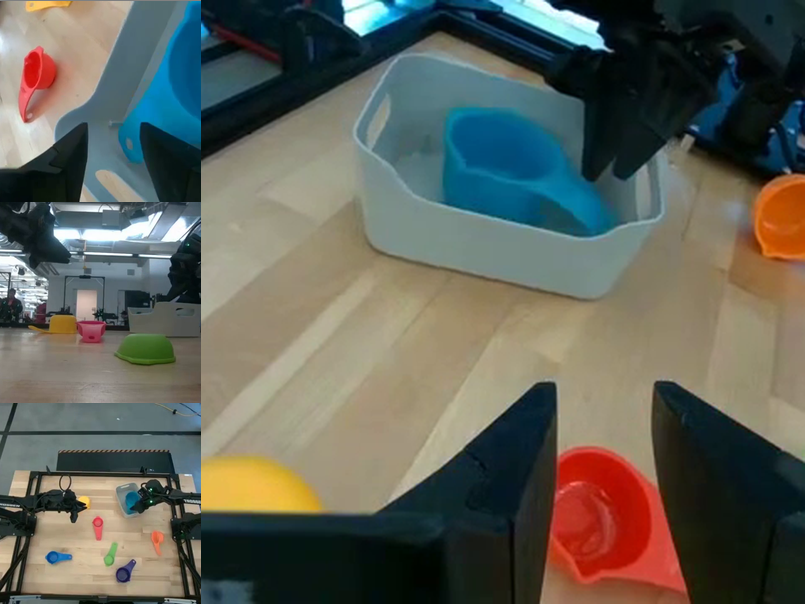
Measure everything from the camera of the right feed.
how much do we shift the wrist sideways to center the fingers on the teal measuring cup located at (503, 160)
[inches] Round it. Count right as positive.
Answer: -2
Which direction along the image's vertical axis must the gripper shift to point at the teal measuring cup located at (503, 160)?
Answer: up
What's the approach-axis offset to the teal measuring cup located at (503, 160) from the fingertips? [inches] Round it.
Answer: 13
